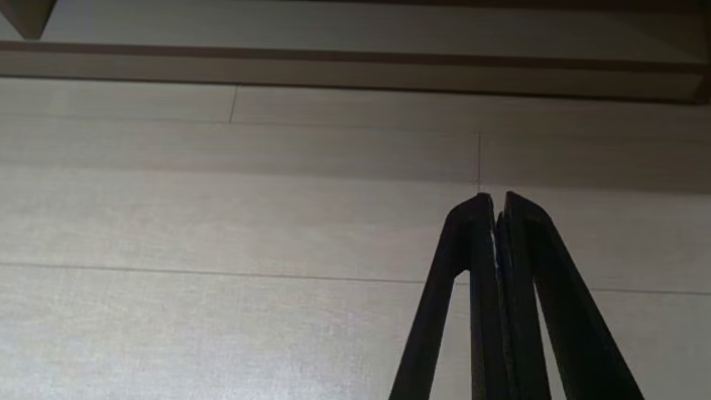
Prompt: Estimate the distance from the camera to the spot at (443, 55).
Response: 0.750 meters

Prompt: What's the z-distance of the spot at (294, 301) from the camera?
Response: 0.716 meters

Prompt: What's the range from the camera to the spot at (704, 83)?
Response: 0.728 meters

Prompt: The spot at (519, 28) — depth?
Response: 0.753 meters

